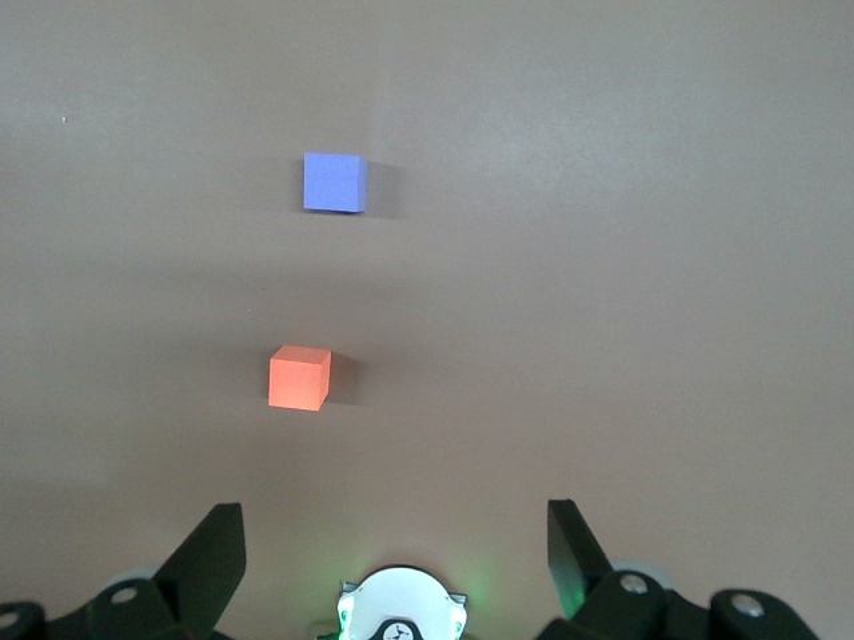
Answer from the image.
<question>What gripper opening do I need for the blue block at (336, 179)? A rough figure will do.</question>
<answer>That'd be about 67 mm.</answer>
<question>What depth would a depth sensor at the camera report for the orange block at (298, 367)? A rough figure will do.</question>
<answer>It's roughly 621 mm from the lens.</answer>
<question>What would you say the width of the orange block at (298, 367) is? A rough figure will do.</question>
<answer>Close to 70 mm.</answer>
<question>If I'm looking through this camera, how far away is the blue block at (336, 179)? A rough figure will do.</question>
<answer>Around 566 mm.</answer>
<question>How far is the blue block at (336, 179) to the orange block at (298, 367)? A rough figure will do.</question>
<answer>226 mm</answer>
